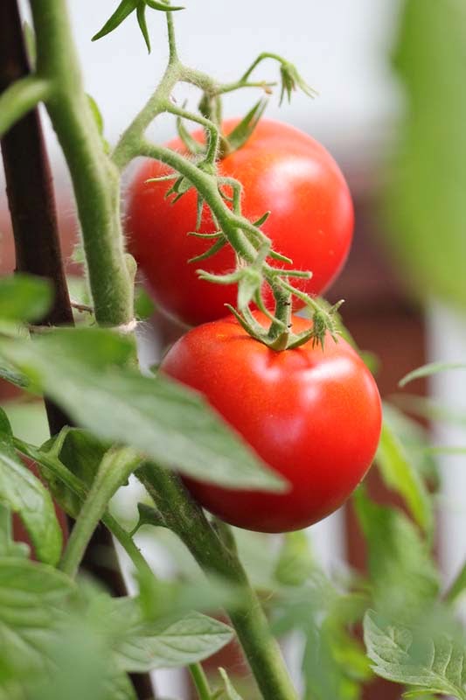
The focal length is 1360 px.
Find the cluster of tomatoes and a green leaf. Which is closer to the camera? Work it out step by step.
Cluster of tomatoes: at (246, 372), depth: about 40.4 cm
Green leaf: at (396, 557), depth: about 54.8 cm
Comparison: 40.4 < 54.8
Closer to the camera: cluster of tomatoes
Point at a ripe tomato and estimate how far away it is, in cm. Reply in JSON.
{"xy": [267, 187], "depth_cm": 44.8}
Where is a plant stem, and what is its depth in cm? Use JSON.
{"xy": [97, 504], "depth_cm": 35.2}
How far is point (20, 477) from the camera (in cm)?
35.4
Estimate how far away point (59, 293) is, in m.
0.403
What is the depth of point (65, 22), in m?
0.332
